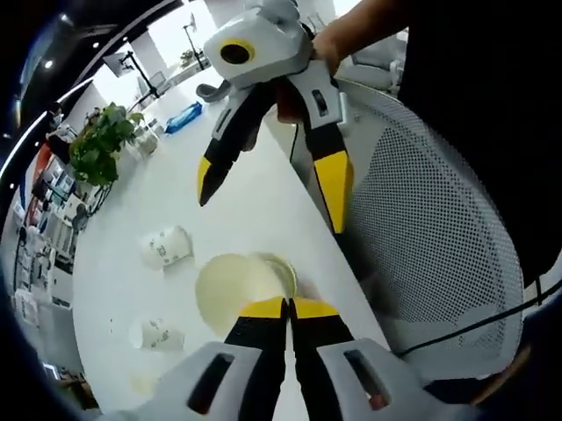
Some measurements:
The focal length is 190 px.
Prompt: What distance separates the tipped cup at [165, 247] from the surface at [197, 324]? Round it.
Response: Roughly 14 centimetres.

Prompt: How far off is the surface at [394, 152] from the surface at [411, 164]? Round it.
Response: Roughly 3 centimetres.

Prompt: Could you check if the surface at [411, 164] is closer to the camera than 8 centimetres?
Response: Nope.

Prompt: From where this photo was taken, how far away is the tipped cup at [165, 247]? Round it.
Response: Roughly 26 centimetres.

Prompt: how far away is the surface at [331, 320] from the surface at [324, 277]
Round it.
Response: Roughly 17 centimetres.

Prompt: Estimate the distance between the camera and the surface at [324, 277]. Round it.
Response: Roughly 24 centimetres.

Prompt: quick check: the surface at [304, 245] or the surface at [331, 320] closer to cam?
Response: The surface at [331, 320].

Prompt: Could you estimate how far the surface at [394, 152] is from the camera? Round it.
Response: Roughly 20 centimetres.

